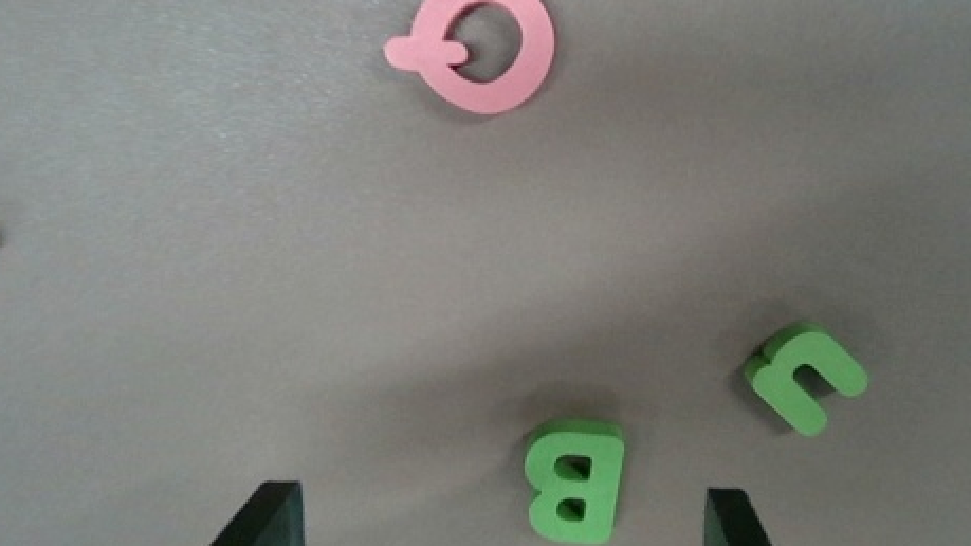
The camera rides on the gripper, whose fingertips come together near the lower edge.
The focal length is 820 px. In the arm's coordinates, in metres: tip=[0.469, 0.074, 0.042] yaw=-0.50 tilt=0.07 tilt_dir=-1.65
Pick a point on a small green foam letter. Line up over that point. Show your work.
Small green foam letter: at (574, 462)
Spot straight below the gripper: (509, 435)
Gap right in the picture ≈ 0.017 m
Gap up in the picture ≈ -0.008 m
Picture right, in the arm's axes = (cos(yaw), sin(yaw)) = (cos(-0.50), sin(-0.50)) = (0.878, -0.479)
Picture up, in the arm's axes = (-sin(yaw), cos(yaw)) = (0.479, 0.878)
Move = gap right × picture right + gap up × picture up = 0.017 × (0.878, -0.479) + (-0.008) × (0.479, 0.878) = (0.011, -0.015) m
New position = tip + move = (0.469, 0.074) + (0.011, -0.015) = (0.480, 0.059) m
Distance to move = √(0.011² + (-0.015)²) = 0.019 m
Already lined up (within 0.02 m)? 0.019 < 0.02, so yes
